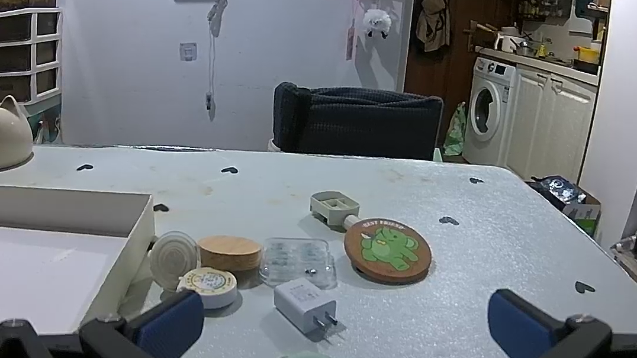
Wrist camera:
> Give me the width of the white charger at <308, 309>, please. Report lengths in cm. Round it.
I'd say 4 cm.
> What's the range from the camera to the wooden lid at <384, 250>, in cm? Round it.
About 48 cm from the camera.
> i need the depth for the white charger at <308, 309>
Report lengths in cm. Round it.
The depth is 36 cm.
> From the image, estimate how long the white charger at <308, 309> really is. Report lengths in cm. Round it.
About 6 cm, I think.
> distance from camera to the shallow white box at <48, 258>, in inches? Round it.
Somewhere near 16 in.
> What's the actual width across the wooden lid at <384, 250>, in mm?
I'd estimate 98 mm.
